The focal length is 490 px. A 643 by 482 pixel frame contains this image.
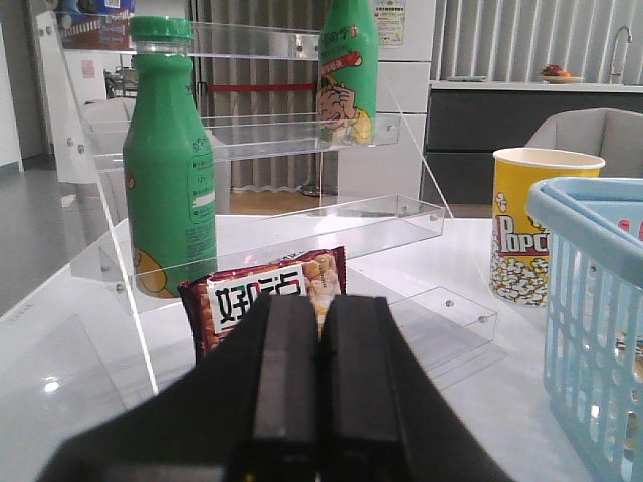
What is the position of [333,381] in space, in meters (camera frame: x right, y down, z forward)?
(0.002, 0.026, 0.081)

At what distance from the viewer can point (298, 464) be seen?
6.9 centimetres

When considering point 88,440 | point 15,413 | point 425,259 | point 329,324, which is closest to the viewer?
point 88,440

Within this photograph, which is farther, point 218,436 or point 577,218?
point 577,218

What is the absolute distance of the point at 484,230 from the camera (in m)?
0.88

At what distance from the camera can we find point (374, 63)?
53.6 cm

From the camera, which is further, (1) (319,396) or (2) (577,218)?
(2) (577,218)

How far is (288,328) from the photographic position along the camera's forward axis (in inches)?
3.84

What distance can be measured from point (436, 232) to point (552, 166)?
14.1cm

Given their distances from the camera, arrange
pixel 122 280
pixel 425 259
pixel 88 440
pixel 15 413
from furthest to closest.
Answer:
pixel 425 259, pixel 15 413, pixel 122 280, pixel 88 440

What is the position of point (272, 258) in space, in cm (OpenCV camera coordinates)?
(-4.1, 3.3, 40.7)

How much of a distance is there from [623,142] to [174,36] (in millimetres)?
1647

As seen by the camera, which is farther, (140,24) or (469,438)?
(140,24)

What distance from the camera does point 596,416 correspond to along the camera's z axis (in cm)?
33.9

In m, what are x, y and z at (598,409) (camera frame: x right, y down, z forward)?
(0.186, 0.129, 0.335)

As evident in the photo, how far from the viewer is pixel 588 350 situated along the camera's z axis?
13.50 inches

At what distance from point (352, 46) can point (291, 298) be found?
0.45 meters

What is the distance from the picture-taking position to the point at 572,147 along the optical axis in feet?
5.52

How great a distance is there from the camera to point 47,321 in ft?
1.79

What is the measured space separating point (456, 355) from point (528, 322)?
4.81 inches

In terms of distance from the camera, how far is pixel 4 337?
51.0cm

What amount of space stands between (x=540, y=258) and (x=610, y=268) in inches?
12.47

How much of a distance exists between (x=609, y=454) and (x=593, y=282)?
11.2 centimetres
